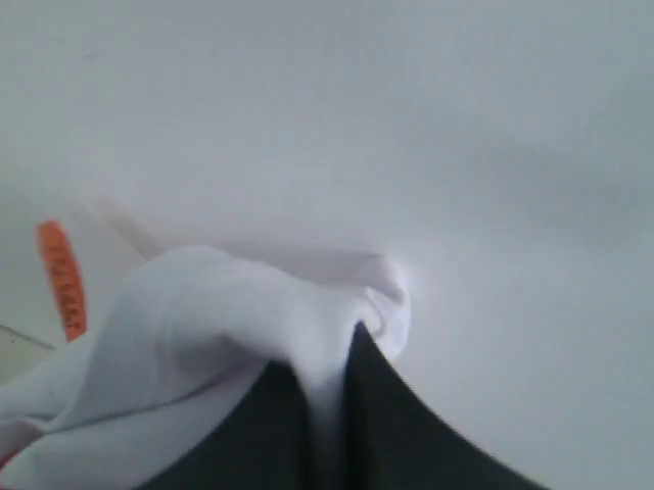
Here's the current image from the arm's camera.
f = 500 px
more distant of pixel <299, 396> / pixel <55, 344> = pixel <55, 344>
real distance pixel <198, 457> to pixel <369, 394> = 3.0 cm
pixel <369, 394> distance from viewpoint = 8.5 cm
